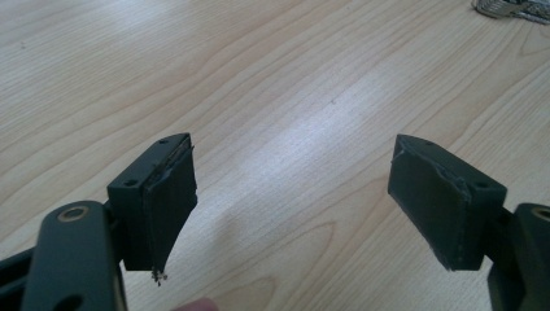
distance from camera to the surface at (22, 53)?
17.7 centimetres
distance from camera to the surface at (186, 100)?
16.8 centimetres
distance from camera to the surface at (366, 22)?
19.9 centimetres
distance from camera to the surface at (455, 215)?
7.4 centimetres
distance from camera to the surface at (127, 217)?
7.2 centimetres
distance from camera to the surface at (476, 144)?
16.2 centimetres
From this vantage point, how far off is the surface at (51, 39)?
18.3 centimetres
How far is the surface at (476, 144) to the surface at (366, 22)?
10.9 centimetres
